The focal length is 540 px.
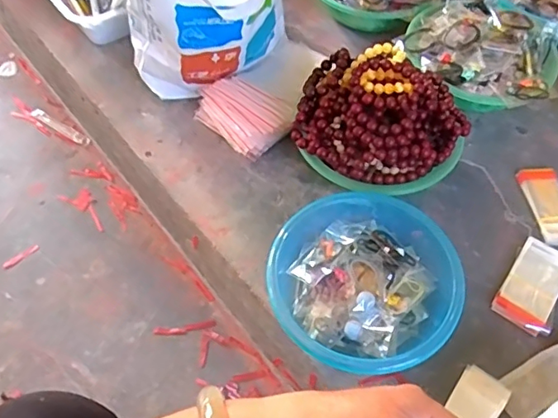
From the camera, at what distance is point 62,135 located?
108.5cm

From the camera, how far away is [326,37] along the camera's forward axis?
97.0 centimetres

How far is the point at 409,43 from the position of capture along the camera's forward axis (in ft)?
2.772

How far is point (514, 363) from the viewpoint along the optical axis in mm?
641

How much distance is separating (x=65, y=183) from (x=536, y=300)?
2.692ft

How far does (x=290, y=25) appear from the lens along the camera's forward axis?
97.6 centimetres

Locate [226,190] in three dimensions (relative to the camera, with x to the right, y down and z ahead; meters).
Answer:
(-0.077, -0.027, 0.786)

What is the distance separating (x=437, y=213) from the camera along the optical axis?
0.762 meters

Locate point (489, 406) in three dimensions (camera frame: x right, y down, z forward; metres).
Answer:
(0.242, 0.228, 0.607)

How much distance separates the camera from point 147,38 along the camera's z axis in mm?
810

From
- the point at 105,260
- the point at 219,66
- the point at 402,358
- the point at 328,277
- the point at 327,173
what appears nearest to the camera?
the point at 402,358

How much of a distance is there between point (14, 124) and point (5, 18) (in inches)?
9.35

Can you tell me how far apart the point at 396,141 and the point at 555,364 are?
0.333 m

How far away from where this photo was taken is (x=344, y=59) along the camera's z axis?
0.753 m

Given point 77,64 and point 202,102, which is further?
point 77,64

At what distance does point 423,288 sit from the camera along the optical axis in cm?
66.0

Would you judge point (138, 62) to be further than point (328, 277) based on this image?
Yes

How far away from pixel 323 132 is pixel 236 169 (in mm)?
153

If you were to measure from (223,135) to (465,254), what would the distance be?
38.8 centimetres

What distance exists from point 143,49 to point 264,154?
0.246m

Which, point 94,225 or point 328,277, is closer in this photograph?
point 328,277

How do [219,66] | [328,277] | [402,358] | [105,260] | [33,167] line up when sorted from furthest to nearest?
1. [33,167]
2. [105,260]
3. [219,66]
4. [328,277]
5. [402,358]

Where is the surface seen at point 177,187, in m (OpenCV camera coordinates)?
(-0.147, -0.031, 0.785)
